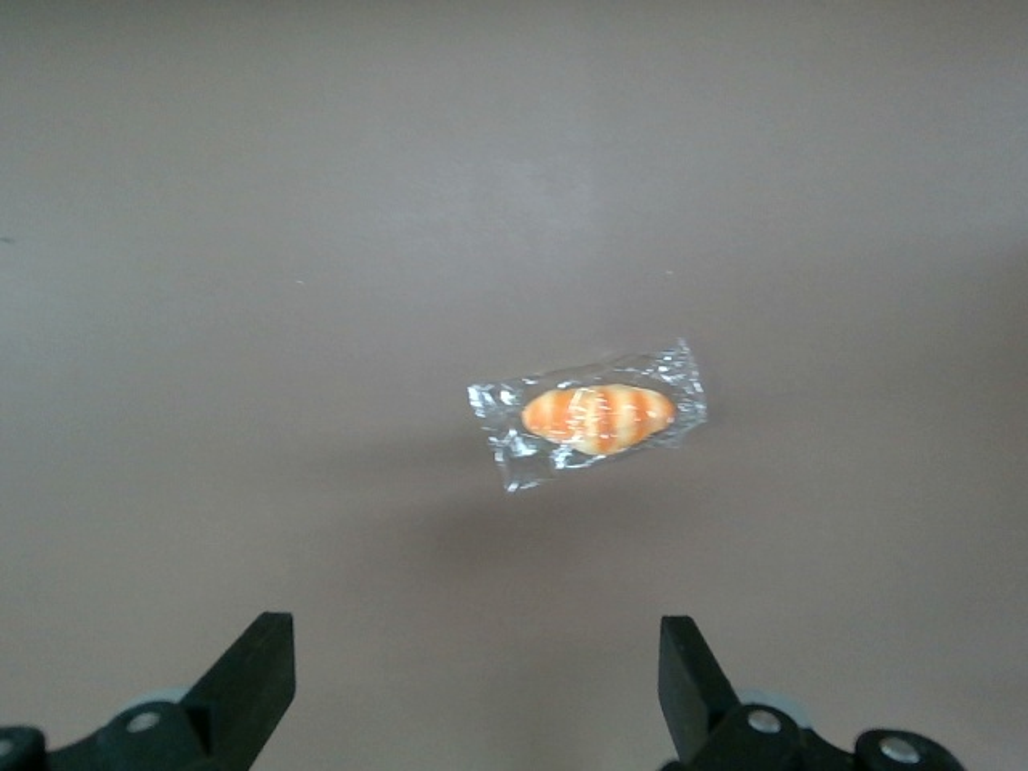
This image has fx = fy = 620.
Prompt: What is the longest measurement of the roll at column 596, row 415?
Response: That's around 134 mm.

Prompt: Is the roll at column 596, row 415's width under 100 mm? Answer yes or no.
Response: Yes

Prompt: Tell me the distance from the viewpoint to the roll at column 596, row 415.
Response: Roughly 550 mm.

